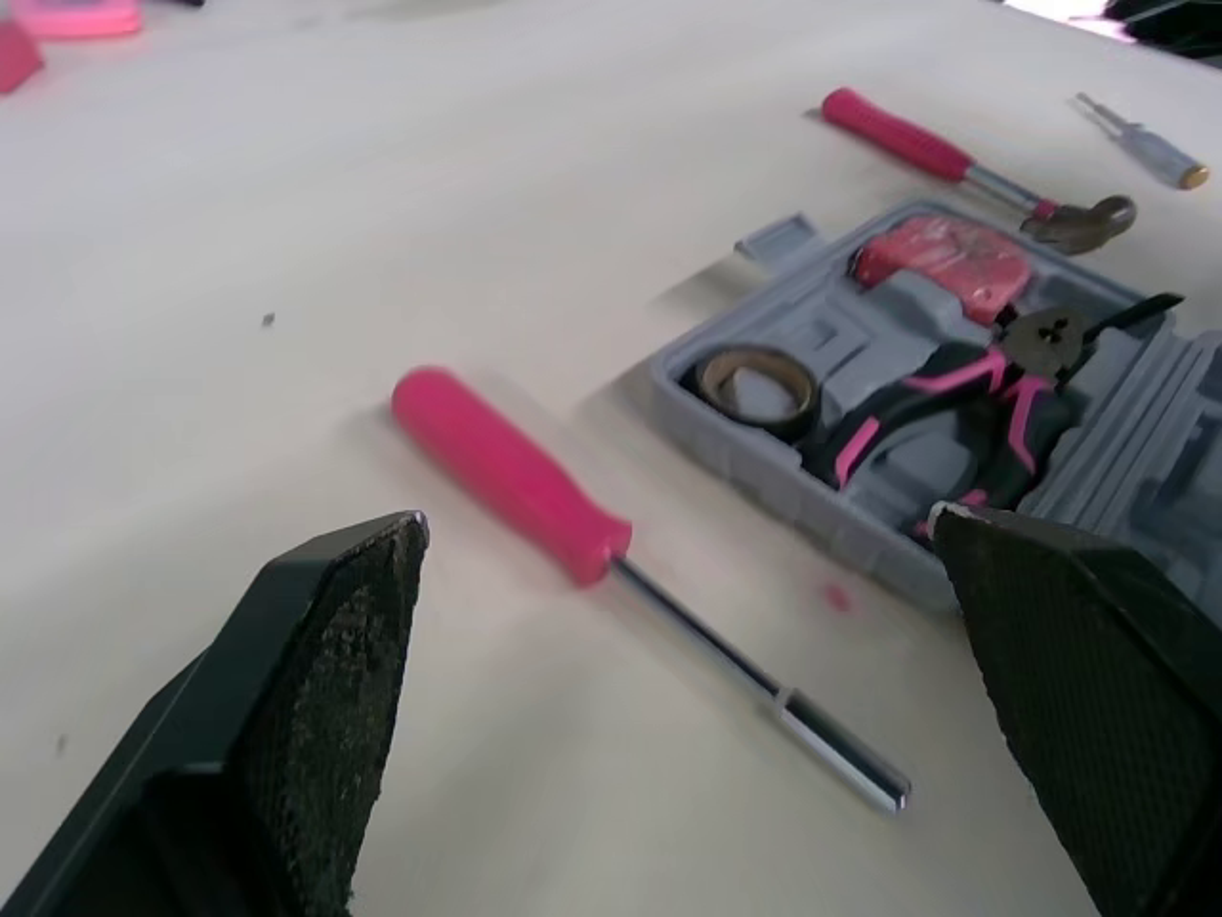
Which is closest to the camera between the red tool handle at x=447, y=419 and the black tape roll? red tool handle
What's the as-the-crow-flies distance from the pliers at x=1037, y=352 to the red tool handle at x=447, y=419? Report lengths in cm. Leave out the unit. 21.2
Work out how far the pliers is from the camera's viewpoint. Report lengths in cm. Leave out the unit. 27.2
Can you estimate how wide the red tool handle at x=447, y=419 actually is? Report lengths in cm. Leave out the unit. 2.1
